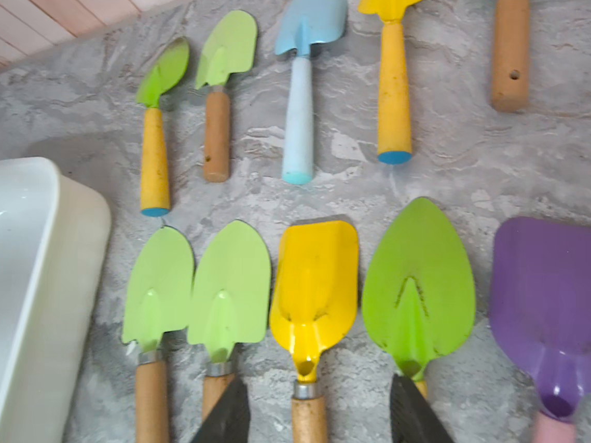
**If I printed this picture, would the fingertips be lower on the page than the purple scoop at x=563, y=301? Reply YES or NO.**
YES.

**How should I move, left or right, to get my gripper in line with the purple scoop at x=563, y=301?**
Right.

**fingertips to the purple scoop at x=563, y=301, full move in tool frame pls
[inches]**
Right 5.2 inches, then down 1.8 inches, then forward 3.5 inches.

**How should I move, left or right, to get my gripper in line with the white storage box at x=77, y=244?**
Left.

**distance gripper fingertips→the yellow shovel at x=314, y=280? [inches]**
6.1 inches.

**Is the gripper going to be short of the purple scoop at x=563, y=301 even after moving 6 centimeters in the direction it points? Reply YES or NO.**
YES.

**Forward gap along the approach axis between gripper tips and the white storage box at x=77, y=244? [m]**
0.196 meters.

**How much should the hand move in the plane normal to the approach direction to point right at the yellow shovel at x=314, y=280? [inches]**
Left 0.3 inches, then down 2.8 inches.

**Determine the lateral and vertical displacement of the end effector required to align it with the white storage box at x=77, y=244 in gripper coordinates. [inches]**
Left 8.7 inches, then down 3.3 inches.

